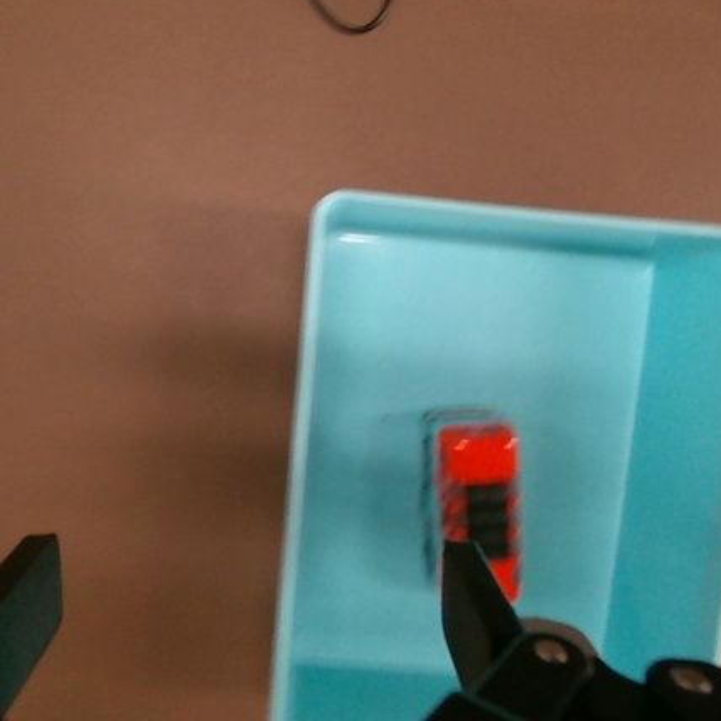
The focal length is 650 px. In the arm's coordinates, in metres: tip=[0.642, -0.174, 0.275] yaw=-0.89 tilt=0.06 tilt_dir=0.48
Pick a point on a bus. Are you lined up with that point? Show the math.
Bus: pixel (480, 506)
Where the gripper would land: (275, 387)
Offset right in the picture ≈ 0.120 m
Offset up in the picture ≈ -0.062 m
Picture right, in the arm's axes = (cos(yaw), sin(yaw)) = (cos(-0.89), sin(-0.89)) = (0.629, -0.777)
Picture up, in the arm's axes = (-sin(yaw), cos(yaw)) = (0.777, 0.629)
Move = offset right × picture right + offset up × picture up = 0.120 × (0.629, -0.777) + (-0.062) × (0.777, 0.629) = (0.027, -0.132) m
Target = tip + move = (0.642, -0.174) + (0.027, -0.132) = (0.669, -0.306) m
Distance to move = √(0.027² + (-0.132)²) = 0.135 m
Lined up (within 0.02 m)? 0.135 ≥ 0.02, so no
